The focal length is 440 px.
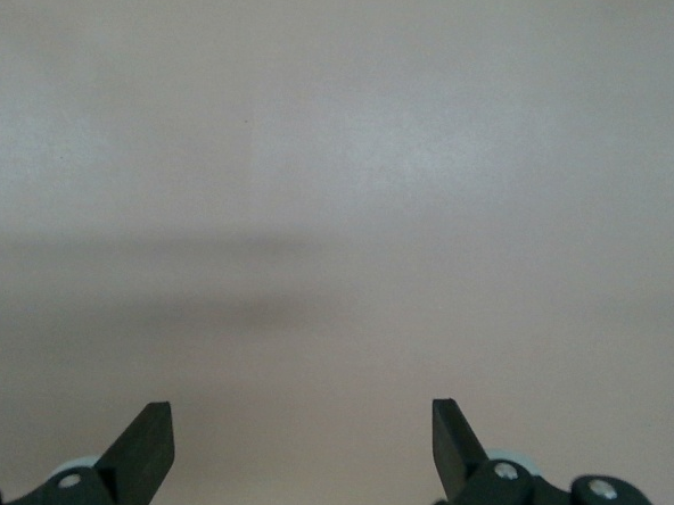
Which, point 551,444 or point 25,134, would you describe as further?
point 551,444

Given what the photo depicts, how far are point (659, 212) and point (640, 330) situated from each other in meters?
0.16

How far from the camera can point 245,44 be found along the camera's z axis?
21.19 inches

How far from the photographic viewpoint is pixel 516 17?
1.752ft

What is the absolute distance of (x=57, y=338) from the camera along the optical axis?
598 millimetres

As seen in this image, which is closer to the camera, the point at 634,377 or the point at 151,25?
the point at 151,25

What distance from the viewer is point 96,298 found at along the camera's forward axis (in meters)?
0.59

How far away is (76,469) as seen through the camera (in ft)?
0.37

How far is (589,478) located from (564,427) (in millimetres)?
608

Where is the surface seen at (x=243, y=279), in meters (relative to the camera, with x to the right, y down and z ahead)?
(-0.125, 0.035, 0.584)

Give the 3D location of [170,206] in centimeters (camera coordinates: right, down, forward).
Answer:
(-21.7, -6.0, 56.9)

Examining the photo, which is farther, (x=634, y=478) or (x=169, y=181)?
(x=634, y=478)

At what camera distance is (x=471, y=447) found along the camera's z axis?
0.12 m

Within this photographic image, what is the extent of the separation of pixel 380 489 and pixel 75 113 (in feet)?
2.16

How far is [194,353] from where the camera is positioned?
0.60m

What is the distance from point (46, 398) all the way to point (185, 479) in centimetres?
22.6

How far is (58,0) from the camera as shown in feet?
1.74

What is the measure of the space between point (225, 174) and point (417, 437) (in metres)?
0.45

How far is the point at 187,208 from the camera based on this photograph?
0.57m

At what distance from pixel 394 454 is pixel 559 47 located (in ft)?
1.90

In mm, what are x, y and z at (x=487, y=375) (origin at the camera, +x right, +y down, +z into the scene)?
(207, 169, 606)
